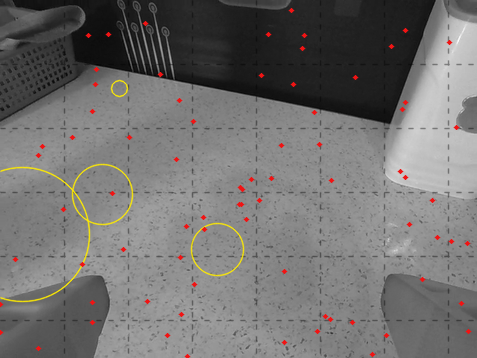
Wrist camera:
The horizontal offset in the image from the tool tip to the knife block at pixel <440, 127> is 20.8 centimetres to the right.
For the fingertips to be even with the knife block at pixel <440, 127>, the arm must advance 23.0 centimetres.
